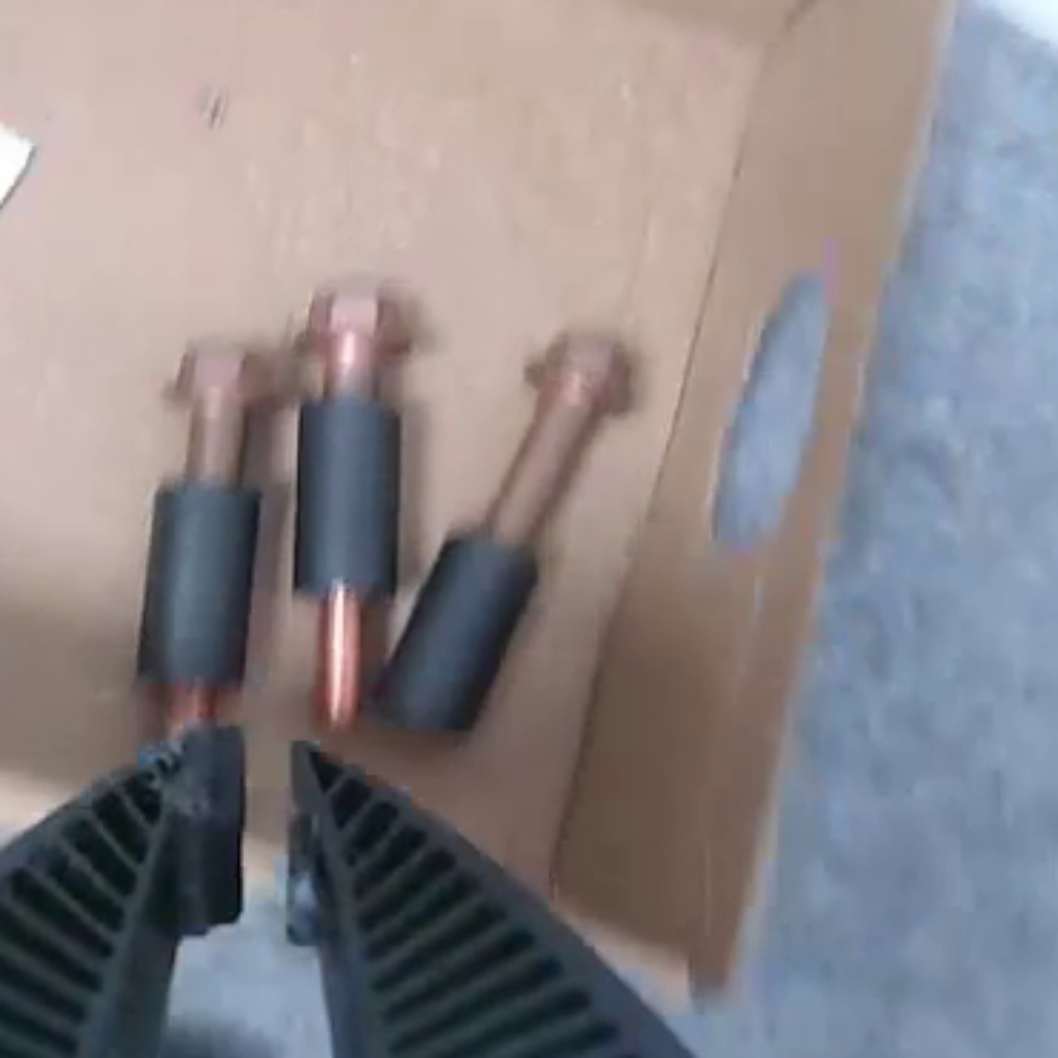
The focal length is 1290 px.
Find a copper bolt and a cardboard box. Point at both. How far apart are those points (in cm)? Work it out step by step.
Copper bolt: at (584, 373), depth ~ 22.5 cm
Cardboard box: at (553, 98), depth ~ 24.8 cm
Gap in the image plane ~ 5.6 cm
Depth gap = 24.8 - 22.5 = 2.3 cm
Total distance = sqrt(gap in the image plane**2 + depth gap**2) = sqrt(5.6**2 + 2.3**2) = 6.1 cm
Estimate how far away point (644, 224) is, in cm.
24.8
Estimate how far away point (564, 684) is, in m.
0.23
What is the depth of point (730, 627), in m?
0.20
